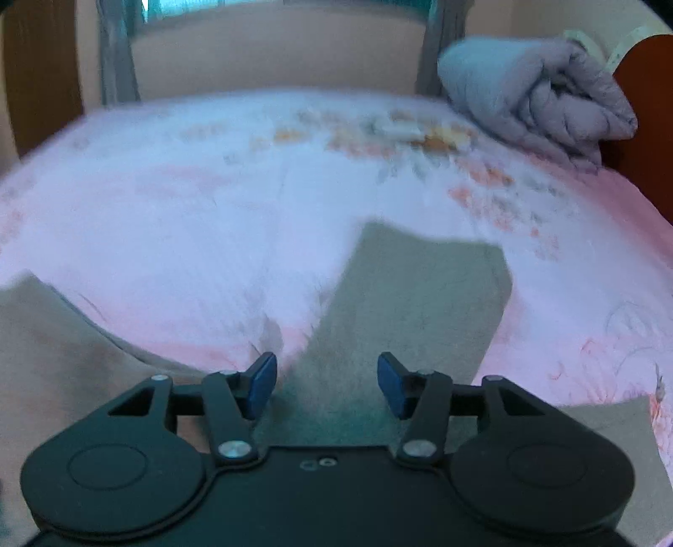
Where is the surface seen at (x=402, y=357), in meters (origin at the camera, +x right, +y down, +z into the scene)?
(0.045, 0.045, 0.194)

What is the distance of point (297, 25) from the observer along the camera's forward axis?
1.088 metres

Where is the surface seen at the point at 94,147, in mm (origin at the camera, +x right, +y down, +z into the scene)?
(-624, -369, 585)

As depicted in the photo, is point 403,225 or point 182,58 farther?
point 182,58

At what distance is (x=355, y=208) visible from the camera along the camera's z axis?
0.329m

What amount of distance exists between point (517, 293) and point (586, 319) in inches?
3.27

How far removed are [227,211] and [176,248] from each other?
0.074 metres

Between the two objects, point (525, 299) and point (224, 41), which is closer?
point (525, 299)

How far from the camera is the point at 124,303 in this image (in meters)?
0.218

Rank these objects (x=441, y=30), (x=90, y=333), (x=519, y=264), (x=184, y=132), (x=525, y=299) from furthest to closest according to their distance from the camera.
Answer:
(x=441, y=30), (x=184, y=132), (x=519, y=264), (x=525, y=299), (x=90, y=333)

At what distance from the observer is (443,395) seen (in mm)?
83

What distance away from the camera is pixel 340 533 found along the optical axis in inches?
1.49

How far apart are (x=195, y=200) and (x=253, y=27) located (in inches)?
53.67

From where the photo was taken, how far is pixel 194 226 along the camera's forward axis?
11.86 inches

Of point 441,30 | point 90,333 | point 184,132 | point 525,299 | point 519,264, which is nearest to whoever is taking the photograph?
point 90,333

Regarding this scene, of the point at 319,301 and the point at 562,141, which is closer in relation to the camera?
the point at 319,301

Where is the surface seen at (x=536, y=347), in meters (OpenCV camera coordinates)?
(0.158, 0.046, 0.203)

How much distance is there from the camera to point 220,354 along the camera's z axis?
7.64 inches

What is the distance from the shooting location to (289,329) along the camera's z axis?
0.690ft

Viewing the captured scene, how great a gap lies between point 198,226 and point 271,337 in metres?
0.168

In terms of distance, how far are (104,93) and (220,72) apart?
63.5 cm

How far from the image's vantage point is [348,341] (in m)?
0.203

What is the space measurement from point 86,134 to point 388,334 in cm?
111.3
